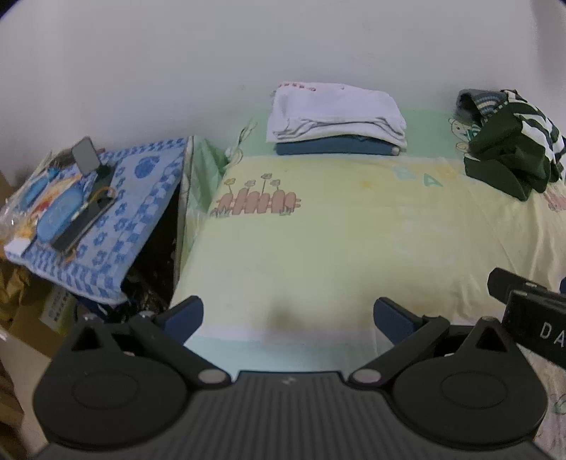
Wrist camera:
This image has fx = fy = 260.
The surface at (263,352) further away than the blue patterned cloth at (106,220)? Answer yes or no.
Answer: No
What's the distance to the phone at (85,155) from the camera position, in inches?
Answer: About 17.9 in.
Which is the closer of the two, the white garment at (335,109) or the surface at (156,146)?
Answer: I'd say the white garment at (335,109).
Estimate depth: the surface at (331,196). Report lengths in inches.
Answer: Close to 15.0 in.
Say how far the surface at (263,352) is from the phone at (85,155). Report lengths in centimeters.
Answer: Around 59.1 cm.
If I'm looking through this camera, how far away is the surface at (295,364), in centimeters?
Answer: That's 22.5 cm.
